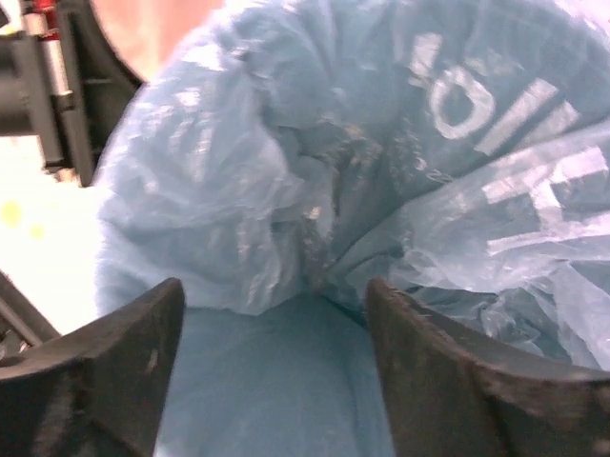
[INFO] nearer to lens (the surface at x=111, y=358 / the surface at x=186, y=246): the surface at x=111, y=358
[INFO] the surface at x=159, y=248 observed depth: 0.187 meters
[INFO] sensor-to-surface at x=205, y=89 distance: 0.174 meters
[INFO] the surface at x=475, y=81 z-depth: 0.200 meters
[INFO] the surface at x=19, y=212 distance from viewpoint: 0.463 meters
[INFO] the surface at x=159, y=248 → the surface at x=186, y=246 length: 0.016 meters
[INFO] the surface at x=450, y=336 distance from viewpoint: 0.090 meters
